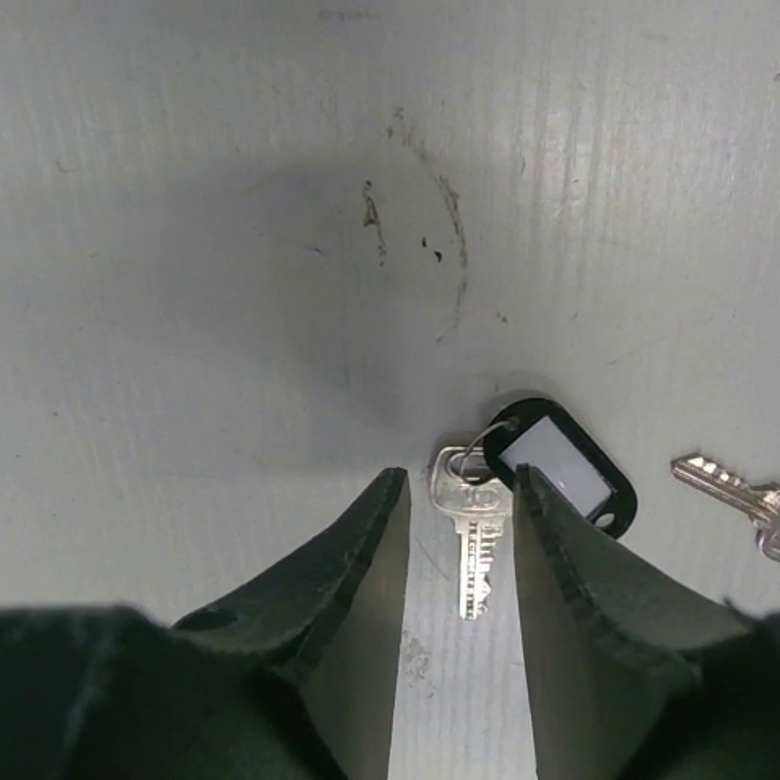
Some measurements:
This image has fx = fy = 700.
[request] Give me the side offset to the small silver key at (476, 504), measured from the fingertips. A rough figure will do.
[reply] right: 4mm
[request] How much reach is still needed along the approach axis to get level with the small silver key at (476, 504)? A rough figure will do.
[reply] 7mm
